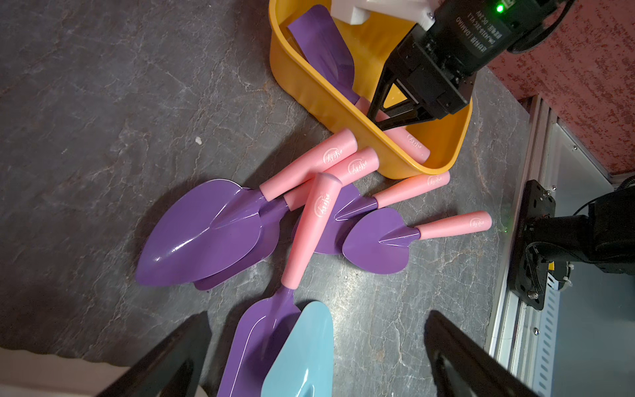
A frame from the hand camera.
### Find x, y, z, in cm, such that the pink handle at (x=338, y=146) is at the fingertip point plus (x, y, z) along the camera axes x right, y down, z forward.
(2.3, -9.5, 11.9)

